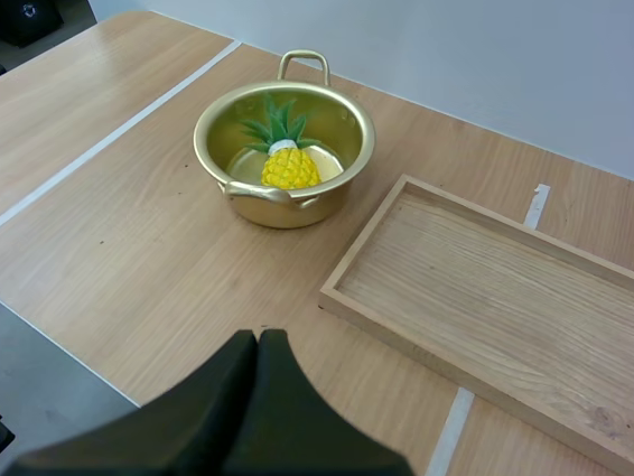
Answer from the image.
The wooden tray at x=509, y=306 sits 36 centimeters from the camera.
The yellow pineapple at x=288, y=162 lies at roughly 39 centimeters from the camera.
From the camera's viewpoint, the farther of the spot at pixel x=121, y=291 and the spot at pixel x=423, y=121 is the spot at pixel x=423, y=121.
